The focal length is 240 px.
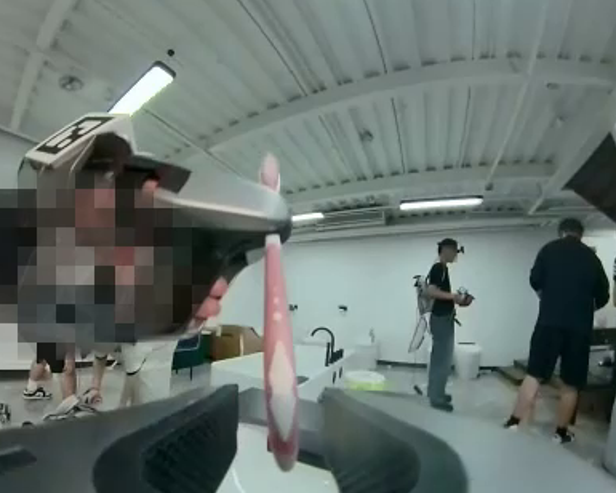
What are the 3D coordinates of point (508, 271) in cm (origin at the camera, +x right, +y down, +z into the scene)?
(345.8, 34.0, 358.3)

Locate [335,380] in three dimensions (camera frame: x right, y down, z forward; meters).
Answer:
(0.243, 1.099, 1.824)

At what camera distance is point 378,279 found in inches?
173.55

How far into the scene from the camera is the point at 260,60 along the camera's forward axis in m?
1.67

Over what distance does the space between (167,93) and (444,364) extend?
370.6 cm

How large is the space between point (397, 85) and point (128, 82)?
2259 millimetres

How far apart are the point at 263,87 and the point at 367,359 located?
12.224ft

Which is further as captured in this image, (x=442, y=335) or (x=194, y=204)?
(x=442, y=335)

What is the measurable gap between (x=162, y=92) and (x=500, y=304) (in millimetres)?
5452

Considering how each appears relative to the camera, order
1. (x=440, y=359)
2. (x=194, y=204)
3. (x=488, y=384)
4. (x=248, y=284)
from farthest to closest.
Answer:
(x=248, y=284) > (x=488, y=384) > (x=440, y=359) > (x=194, y=204)

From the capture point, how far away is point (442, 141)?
8.233 feet

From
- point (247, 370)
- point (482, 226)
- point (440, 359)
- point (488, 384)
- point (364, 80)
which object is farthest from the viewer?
point (482, 226)

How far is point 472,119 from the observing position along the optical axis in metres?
2.11

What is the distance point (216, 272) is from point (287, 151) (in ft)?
9.76

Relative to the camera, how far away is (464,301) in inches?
83.32

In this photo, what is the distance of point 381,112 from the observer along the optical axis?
222.2 cm

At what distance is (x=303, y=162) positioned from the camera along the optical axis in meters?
3.09

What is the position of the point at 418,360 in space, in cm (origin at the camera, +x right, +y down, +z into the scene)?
(201.3, 198.9, 387.3)

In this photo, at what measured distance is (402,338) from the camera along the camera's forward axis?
13.350ft

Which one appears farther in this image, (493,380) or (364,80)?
(493,380)

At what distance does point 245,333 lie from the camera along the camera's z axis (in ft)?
11.52

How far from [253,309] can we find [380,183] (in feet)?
11.35

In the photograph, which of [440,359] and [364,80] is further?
[440,359]
